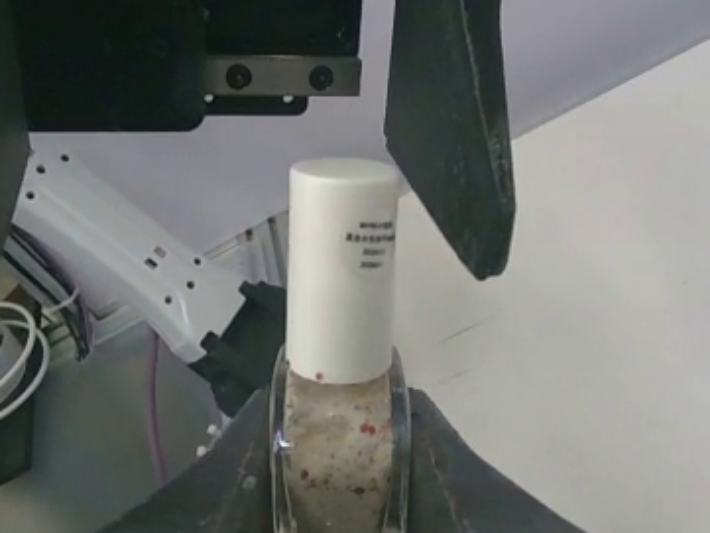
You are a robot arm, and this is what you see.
What is the true 3D distance from pixel (x=75, y=2) to pixel (x=282, y=412)?
1. 0.105 meters
2. 0.054 meters

1. 0.105 meters

If you stretched a string from pixel (x=425, y=61) straight to pixel (x=28, y=258), how long would it be?
1. 3.518 meters
2. 0.784 meters
3. 0.370 meters
4. 1.660 meters

2. 0.784 meters

Work out how far pixel (x=425, y=61) is from the camera's viewpoint.
1. 0.092 meters
2. 0.234 meters
3. 0.147 meters

3. 0.147 meters

Depth estimate for pixel (x=699, y=388), please.
1. 0.929 meters
2. 0.512 meters
3. 0.156 meters
4. 0.282 meters

2. 0.512 meters

distance from pixel (x=624, y=427) to pixel (x=437, y=191)?
1. 0.049 meters
2. 0.101 meters
3. 0.430 meters
4. 0.208 meters

3. 0.430 meters

In this picture, how far from the camera is pixel (x=75, y=2)?
1. 0.104 meters
2. 0.066 meters
3. 0.166 meters
4. 0.041 meters

3. 0.166 meters

From where the camera is, is pixel (x=624, y=427) the more distant one compared to pixel (x=28, y=258)?
1. No
2. Yes

1. No

what depth is pixel (x=282, y=412) at
1. 0.020 meters
2. 0.114 meters
3. 0.036 meters
4. 0.064 meters

2. 0.114 meters

